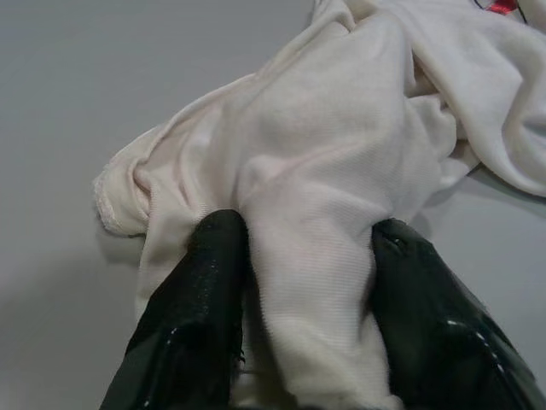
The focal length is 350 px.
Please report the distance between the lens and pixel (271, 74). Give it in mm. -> 118 mm
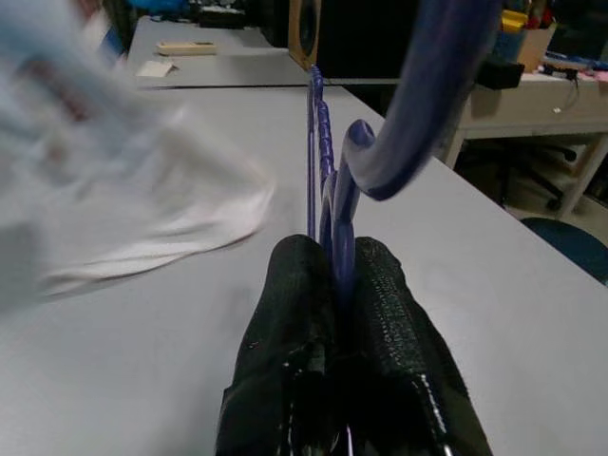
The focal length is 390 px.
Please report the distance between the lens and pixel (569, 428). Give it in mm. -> 212 mm
